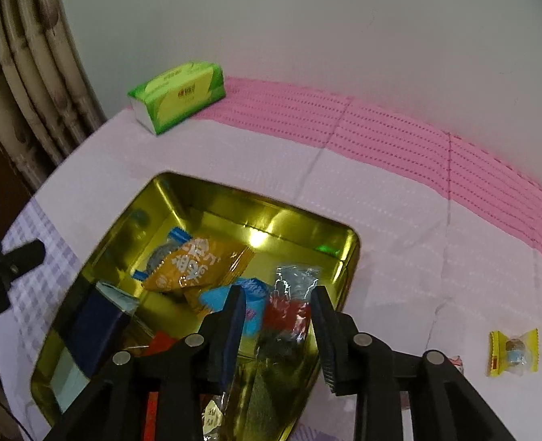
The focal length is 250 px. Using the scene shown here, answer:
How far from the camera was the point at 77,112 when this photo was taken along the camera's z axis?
0.687m

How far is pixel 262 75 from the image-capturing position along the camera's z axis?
1.282ft

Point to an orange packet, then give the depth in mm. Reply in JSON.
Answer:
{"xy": [194, 266], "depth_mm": 159}

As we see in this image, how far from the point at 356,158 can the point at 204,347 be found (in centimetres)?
24.9

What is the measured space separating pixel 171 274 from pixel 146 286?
0.91 inches

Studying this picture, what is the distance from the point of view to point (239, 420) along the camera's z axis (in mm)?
126

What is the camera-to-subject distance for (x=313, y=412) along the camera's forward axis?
12.8 cm

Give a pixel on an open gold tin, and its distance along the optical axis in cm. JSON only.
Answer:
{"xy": [262, 201], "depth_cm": 17.5}

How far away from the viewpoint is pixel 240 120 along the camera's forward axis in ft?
1.067

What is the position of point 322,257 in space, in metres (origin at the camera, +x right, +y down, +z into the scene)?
(0.041, 0.029, 0.194)

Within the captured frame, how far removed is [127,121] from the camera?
14.77 inches

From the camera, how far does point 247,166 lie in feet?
0.873

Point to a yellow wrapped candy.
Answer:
(514, 352)

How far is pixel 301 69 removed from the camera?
0.349m

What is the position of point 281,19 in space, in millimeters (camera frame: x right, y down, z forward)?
(14, -309, 292)

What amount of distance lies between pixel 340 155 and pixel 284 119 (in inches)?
3.93

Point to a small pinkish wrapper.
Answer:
(456,361)

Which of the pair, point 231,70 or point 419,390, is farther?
point 231,70

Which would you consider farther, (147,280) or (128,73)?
(128,73)

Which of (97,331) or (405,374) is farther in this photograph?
(97,331)

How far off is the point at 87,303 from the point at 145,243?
7.9cm
